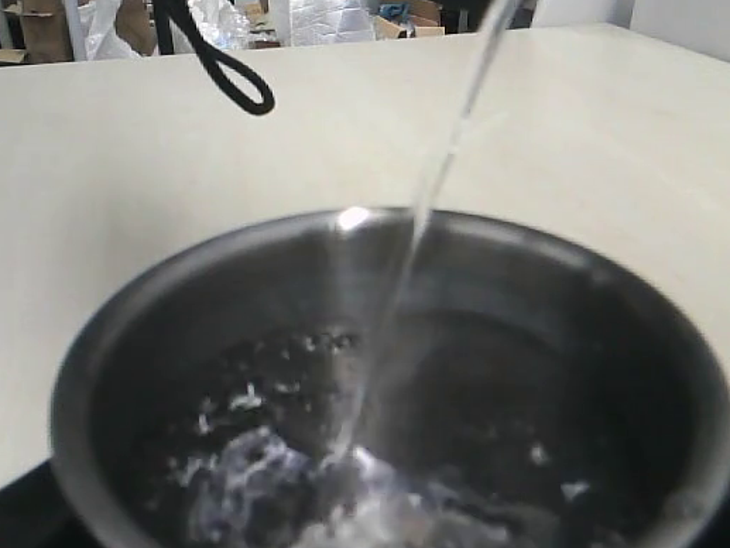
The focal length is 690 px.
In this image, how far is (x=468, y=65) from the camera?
506 millimetres

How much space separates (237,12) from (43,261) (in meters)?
2.865

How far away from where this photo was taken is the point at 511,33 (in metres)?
0.603

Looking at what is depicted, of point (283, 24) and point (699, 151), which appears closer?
point (699, 151)

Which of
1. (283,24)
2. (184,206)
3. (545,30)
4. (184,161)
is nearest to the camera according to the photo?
(184,206)

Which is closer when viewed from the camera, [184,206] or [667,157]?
[184,206]

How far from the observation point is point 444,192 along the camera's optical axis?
312 mm

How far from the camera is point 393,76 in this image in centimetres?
48.1

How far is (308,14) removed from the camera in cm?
257.5

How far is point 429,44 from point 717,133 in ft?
0.851

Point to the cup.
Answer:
[386, 418]

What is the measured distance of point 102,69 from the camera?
49.8 centimetres

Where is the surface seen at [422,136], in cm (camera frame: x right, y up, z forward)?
(3.1, 7.5, 37.6)

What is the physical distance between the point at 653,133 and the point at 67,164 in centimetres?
30.4

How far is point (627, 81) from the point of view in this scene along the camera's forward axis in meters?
0.468

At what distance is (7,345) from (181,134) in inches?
7.58

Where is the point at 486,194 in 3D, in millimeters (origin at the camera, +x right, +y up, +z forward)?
(54, 36, 310)

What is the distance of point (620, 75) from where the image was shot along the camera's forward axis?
47.9 cm
